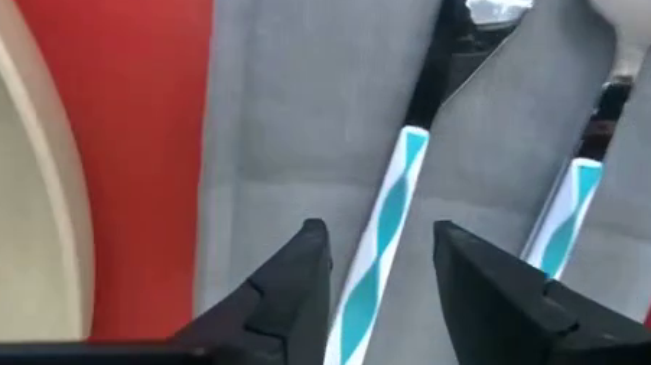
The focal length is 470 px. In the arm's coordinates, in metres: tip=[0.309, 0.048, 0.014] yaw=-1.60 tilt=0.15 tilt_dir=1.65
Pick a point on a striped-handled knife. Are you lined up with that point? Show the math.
Striped-handled knife: at (396, 186)
Where the gripper would land: (392, 219)
Gap right in the image ~ 0.000 m
Gap up in the image ~ 0.008 m
Image right, in the arm's axes = (cos(yaw), sin(yaw)) = (cos(-1.60), sin(-1.60)) = (-0.029, -1.000)
Image up, in the arm's axes = (-sin(yaw), cos(yaw)) = (1.000, -0.029)
Move = gap right * image right + gap up * image up = 0.000 * (-0.029, -1.000) + 0.008 * (1.000, -0.029) = (0.008, 0.000) m
Target = tip + move = (0.309, 0.048) + (0.008, 0.000) = (0.317, 0.048) m
Length of the move = sqrt(0.008**2 + 0.000**2) = 0.008 m
Lined up (within 0.02 m)? 0.008 < 0.02, so yes
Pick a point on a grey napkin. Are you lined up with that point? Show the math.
Grey napkin: at (293, 69)
Where the gripper would land: (392, 219)
Gap right in the image ~ -0.025 m
Gap up in the image ~ 0.036 m
Image right, in the arm's axes = (cos(yaw), sin(yaw)) = (cos(-1.60), sin(-1.60)) = (-0.029, -1.000)
Image up, in the arm's axes = (-sin(yaw), cos(yaw)) = (1.000, -0.029)
Move = gap right * image right + gap up * image up = -0.025 * (-0.029, -1.000) + 0.036 * (1.000, -0.029) = (0.037, 0.024) m
Target = tip + move = (0.309, 0.048) + (0.037, 0.024) = (0.346, 0.072) m
Length of the move = sqrt(0.037**2 + 0.024**2) = 0.044 m
Lined up (within 0.02 m)? 0.044 >= 0.02, so no
